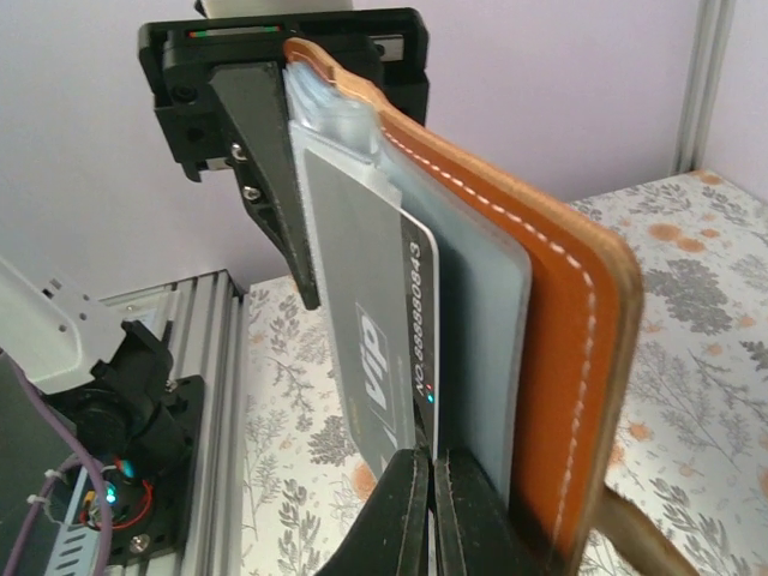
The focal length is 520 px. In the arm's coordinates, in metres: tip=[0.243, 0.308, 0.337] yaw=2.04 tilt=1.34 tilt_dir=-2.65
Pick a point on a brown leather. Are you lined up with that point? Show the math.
Brown leather: at (586, 276)
Where the gripper would land if it went straight down: (438, 475)
Offset right in the image ~ 0.022 m
Offset up in the image ~ -0.005 m (measured in the arm's xy plane; from this camera angle, the point appears above the landing spot)
Image right, in the arm's axes = (cos(yaw), sin(yaw)) = (cos(2.04), sin(2.04)) = (-0.452, 0.892)
Image up, in the arm's axes = (-sin(yaw), cos(yaw)) = (-0.892, -0.452)
Move = offset right * image right + offset up * image up = 0.022 * (-0.452, 0.892) + (-0.005) * (-0.892, -0.452) = (-0.005, 0.022) m
Goal = tip + move = (0.243, 0.308) + (-0.005, 0.022) = (0.238, 0.330) m
Length of the move = sqrt((-0.005)**2 + 0.022**2) = 0.023 m
Lined up (within 0.02 m)? 0.023 >= 0.02, so no
